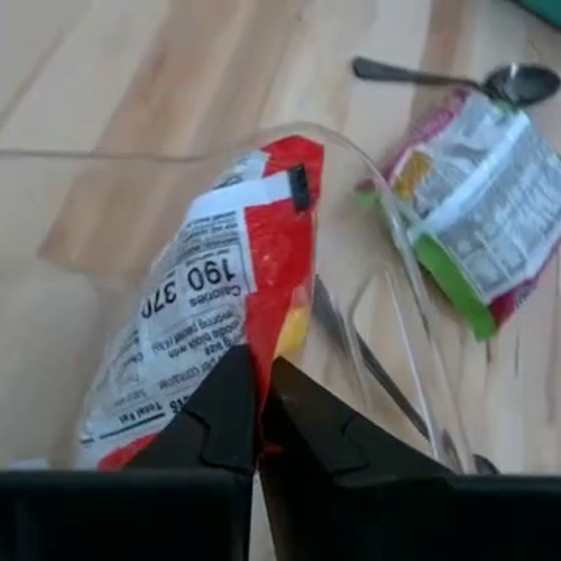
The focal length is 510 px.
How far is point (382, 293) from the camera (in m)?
0.29
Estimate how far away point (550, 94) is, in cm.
37.4
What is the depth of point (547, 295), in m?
0.33
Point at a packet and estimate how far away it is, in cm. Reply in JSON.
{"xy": [490, 192], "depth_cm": 27.7}
